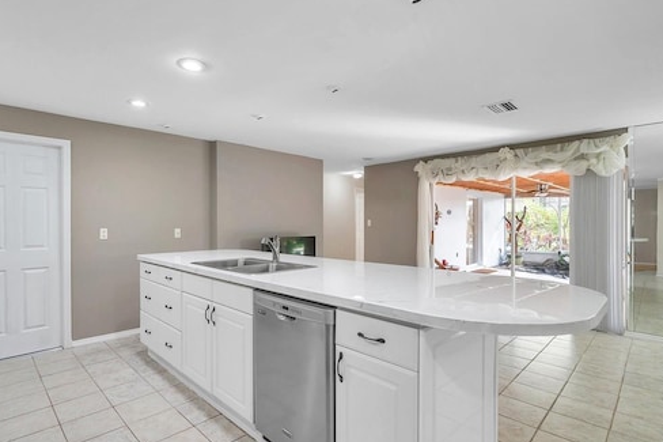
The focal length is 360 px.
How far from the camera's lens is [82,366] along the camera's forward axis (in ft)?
9.76

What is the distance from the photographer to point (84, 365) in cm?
300

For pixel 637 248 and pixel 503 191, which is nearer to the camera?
pixel 637 248

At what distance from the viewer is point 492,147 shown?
5213mm

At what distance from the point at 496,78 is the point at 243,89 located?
6.30 feet

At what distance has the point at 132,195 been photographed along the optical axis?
12.7ft

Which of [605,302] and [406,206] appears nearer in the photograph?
[605,302]

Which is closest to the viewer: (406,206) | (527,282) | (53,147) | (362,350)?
(362,350)

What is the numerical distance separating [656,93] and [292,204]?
425 centimetres

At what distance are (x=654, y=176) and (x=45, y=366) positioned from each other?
682cm

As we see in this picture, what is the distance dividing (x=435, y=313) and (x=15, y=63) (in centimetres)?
300

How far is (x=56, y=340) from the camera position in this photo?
132 inches

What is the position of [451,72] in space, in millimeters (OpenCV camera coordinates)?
(845, -1059, 2634)

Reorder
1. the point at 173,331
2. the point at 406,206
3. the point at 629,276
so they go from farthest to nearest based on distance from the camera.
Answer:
the point at 406,206 → the point at 629,276 → the point at 173,331

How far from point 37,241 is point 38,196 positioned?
0.43 m

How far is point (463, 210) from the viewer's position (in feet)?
31.3

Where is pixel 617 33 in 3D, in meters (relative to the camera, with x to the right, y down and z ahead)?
(1.58, -1.05, 2.13)

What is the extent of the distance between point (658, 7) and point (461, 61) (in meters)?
0.93

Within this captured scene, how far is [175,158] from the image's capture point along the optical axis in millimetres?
4299

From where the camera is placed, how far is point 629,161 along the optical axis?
4342 millimetres

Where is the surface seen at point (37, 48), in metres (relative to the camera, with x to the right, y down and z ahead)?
(-1.82, -1.06, 2.06)

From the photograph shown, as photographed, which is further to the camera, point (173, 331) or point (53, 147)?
point (53, 147)

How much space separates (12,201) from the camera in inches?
122
